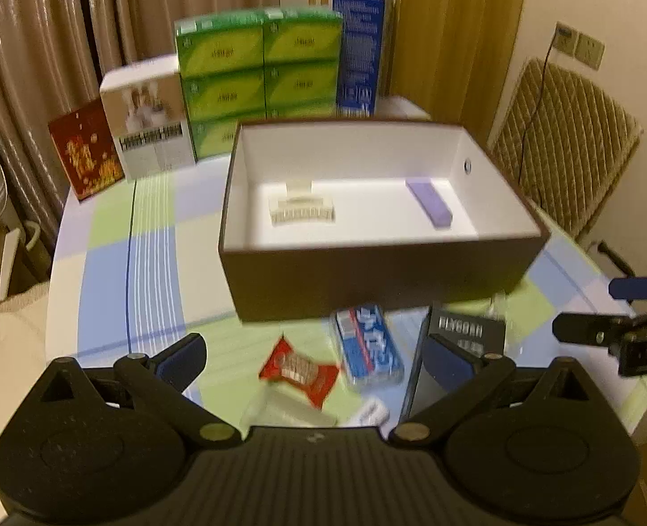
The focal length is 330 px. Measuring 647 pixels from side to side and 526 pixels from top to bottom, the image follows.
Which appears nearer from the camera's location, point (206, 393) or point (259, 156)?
point (206, 393)

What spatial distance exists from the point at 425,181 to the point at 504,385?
0.49 m

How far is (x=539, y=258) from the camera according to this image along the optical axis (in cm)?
43.1

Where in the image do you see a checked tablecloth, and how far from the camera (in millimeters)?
[112, 258], 400 millimeters

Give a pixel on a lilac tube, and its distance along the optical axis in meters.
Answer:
[429,204], 0.470 meters

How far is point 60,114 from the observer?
3.266 ft

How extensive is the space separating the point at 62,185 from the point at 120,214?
1.20 metres

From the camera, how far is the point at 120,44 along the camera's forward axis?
0.94m

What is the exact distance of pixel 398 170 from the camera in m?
0.51

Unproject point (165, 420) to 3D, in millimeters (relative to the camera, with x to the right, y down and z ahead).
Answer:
(-35, 35, 63)

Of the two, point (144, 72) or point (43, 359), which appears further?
point (43, 359)

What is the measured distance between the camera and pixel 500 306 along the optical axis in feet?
1.23

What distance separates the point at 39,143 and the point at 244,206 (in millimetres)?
1334

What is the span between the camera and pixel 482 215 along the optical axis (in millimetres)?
437

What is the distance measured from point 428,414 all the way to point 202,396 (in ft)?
0.96

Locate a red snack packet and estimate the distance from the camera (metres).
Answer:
(299, 372), 0.296 metres

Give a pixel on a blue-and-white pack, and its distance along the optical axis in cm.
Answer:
(369,345), 31.3 cm

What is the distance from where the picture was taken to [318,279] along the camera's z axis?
30.3 centimetres

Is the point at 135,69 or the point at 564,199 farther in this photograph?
the point at 564,199

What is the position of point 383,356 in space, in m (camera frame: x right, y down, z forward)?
(0.057, 0.089, 0.306)

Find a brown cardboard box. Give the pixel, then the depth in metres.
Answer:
(384,271), 0.306 metres

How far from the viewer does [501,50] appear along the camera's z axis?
0.78 metres
